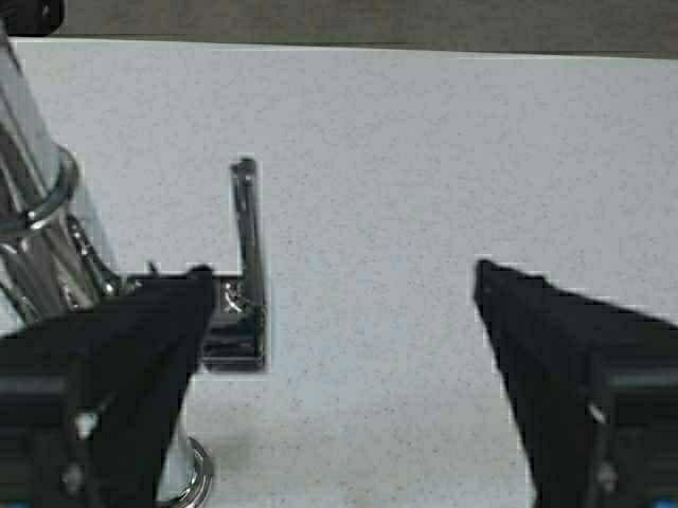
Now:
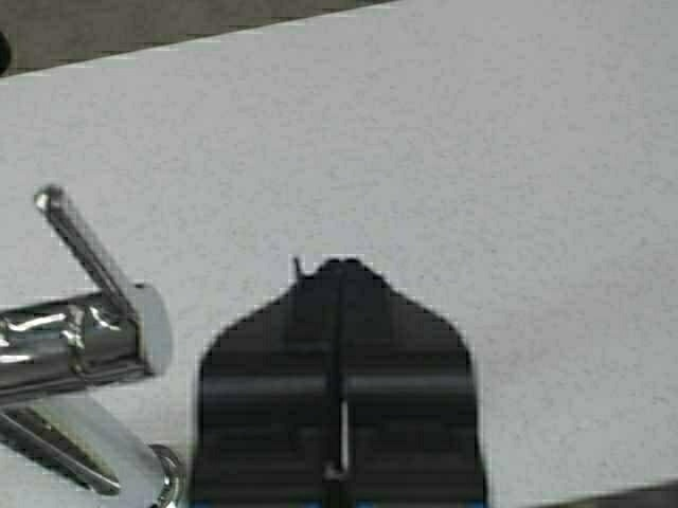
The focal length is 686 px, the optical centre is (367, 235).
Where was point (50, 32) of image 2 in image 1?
[94, 4]
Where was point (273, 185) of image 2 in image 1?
[337, 201]
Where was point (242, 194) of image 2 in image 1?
[305, 203]
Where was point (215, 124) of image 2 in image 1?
[287, 129]
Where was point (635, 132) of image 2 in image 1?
out of view
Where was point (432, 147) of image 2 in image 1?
[498, 197]
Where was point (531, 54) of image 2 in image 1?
[604, 128]
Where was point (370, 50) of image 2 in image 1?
[448, 90]
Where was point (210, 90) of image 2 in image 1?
[286, 95]
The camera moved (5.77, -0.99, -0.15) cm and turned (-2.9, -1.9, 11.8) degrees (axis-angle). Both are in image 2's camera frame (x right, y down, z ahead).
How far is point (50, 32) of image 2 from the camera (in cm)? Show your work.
Match in image 1: (94, 4)
Lens distortion: small
Without the rotation = (94, 4) rotated by (2.9, 1.9, -11.8) degrees = (71, 27)
Parallax in x = 71 - 50 = 21 px
Pixels from centre = 71 - 367 = -296 px
Depth = (focal length * move right - pixels from centre * move ahead) / parallax = (686 * 5.77 - (-296) * (-0.15)) / 21 = (3958.22 - 44.4) / 21 = 3913.82 / 21 = 186.4 cm
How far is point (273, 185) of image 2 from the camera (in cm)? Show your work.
Match in image 1: (337, 201)
Lens distortion: small
Without the rotation = (337, 201) rotated by (2.9, 1.9, -11.8) degrees = (350, 171)
Parallax in x = 350 - 273 = 77 px
Pixels from centre = 350 - 367 = -17 px
Depth = (focal length * move right - pixels from centre * move ahead) / parallax = (686 * 5.77 - (-17) * (-0.15)) / 77 = (3958.22 - 2.55) / 77 = 3955.67 / 77 = 51.4 cm
